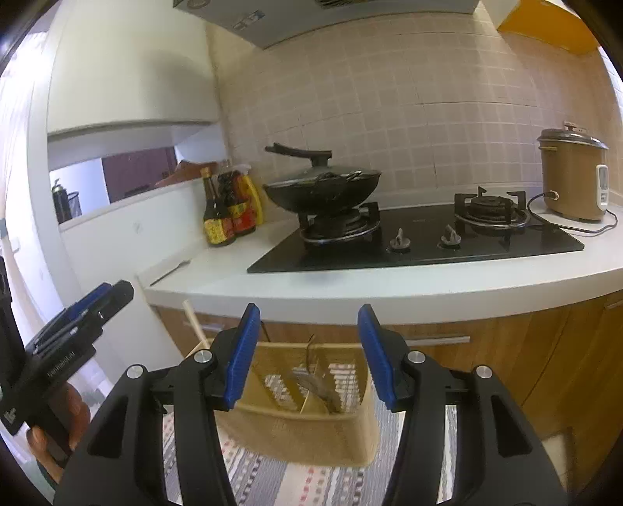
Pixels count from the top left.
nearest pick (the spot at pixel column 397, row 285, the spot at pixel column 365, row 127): The spot at pixel column 397, row 285
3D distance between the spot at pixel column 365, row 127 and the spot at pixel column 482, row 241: 579 mm
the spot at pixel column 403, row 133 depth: 709 mm
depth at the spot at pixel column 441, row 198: 739 mm
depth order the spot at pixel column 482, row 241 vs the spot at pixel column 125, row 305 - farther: The spot at pixel column 482, row 241
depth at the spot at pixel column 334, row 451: 168 mm
